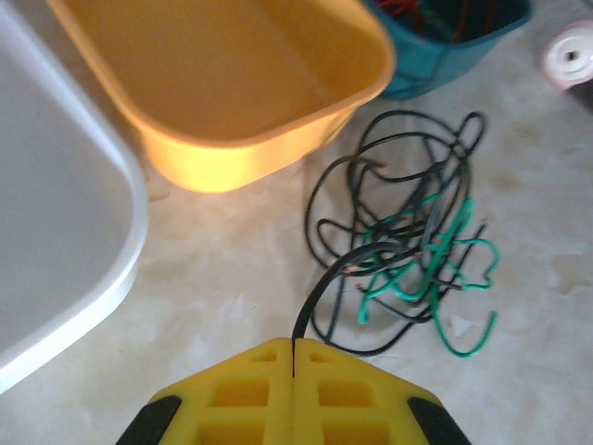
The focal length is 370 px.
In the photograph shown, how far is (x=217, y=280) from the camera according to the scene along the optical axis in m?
0.20

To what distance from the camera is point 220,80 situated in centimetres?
25.6

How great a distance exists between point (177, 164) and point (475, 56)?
241mm

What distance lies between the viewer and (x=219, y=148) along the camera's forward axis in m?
0.16

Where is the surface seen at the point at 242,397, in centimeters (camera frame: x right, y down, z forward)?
(-1.0, 3.5, 7.4)

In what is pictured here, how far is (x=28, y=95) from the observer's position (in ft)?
0.70

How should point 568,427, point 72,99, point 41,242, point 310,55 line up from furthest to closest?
point 310,55 → point 568,427 → point 41,242 → point 72,99

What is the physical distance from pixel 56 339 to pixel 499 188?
298 millimetres

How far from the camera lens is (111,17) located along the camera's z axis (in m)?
0.26

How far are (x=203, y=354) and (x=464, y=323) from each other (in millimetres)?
158

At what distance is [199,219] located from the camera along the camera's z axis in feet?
0.70

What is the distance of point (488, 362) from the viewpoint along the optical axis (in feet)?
0.72

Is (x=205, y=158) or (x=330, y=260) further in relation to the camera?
(x=330, y=260)

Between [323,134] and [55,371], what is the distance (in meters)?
0.18

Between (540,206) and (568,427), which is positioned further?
(540,206)

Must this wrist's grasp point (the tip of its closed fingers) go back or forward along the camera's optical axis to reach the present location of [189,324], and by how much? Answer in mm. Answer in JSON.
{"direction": "forward", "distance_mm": 94}

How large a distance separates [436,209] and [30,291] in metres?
0.23

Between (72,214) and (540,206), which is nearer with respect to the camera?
(72,214)

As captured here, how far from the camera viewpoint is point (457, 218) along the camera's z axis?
228 mm

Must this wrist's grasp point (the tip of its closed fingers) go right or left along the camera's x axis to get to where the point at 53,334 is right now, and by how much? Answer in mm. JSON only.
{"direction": "left", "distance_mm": 78}

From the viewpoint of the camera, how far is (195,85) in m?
0.25

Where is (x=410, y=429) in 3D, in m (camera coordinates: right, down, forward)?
(0.019, 0.032, 0.056)

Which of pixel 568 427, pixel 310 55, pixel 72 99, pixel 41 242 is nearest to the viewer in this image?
pixel 72 99

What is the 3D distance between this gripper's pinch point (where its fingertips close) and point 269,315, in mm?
108

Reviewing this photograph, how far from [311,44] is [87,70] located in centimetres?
15.5

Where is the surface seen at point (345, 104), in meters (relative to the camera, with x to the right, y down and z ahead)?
(0.028, -0.062, 0.187)

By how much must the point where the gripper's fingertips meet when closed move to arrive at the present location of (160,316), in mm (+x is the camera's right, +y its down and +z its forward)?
(-67, 12, 93)
